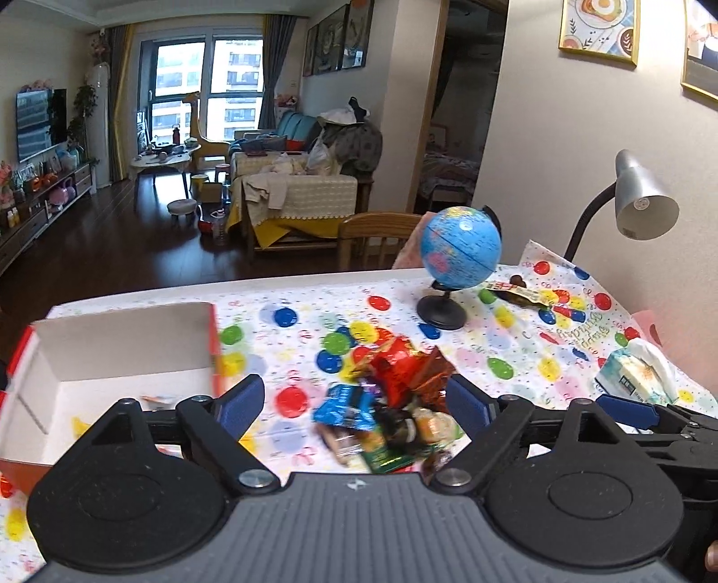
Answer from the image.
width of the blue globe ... 0.13 m
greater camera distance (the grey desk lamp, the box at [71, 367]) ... the grey desk lamp
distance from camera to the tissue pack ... 0.42 m
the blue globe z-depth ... 0.48 m
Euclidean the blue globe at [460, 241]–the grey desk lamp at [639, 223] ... 0.38 m
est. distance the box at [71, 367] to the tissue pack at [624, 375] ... 0.85 m
